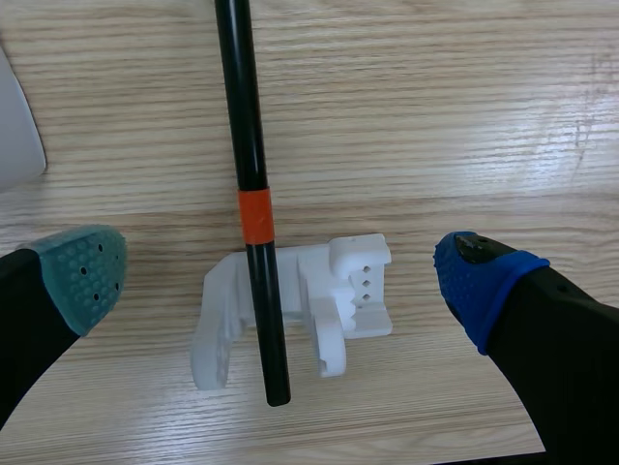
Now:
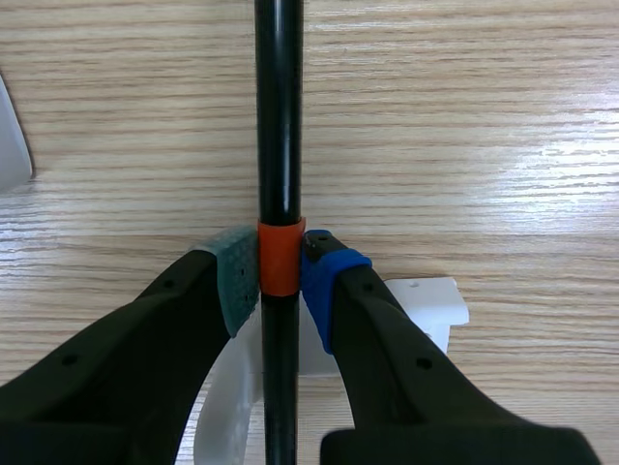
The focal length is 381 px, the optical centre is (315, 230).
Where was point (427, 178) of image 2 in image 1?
[355, 157]
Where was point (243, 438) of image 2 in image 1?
[226, 359]
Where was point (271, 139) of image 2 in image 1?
[235, 128]
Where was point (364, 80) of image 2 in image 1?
[301, 86]
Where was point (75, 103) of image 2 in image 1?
[81, 109]
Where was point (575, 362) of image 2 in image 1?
hidden
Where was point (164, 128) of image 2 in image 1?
[152, 126]
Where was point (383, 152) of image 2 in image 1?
[320, 139]
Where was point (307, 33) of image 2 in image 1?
[257, 53]
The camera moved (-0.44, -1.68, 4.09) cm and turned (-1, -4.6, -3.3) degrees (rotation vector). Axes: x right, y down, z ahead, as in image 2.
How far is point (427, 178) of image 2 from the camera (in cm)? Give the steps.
In image 1: (355, 157)
Lens distortion: small
With the camera's turn undone = (355, 157) rotated by (1, 4.6, 3.3) degrees = (391, 152)
Disparity in x = 391 - 427 = -36 px
Pixels from centre = 391 - 315 = 76 px
Depth = (focal length * move right - pixels from centre * move ahead) / disparity = (381 * (-0.44) - 76 * 4.09) / (-36) = (-167.64 - 310.84) / (-36) = -478.48 / (-36) = 13.3 cm
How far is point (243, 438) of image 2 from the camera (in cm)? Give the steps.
In image 1: (226, 359)
Lens distortion: small
With the camera's turn undone = (226, 359) rotated by (1, 4.6, 3.3) degrees = (251, 345)
Disparity in y = 345 - 438 = -93 px
Pixels from centre = 345 - 230 = 115 px
Depth = (focal length * move down - pixels from centre * move ahead) / disparity = (381 * (-1.68) - 115 * 4.09) / (-93) = (-640.08 - 470.35) / (-93) = -1110.43 / (-93) = 11.9 cm
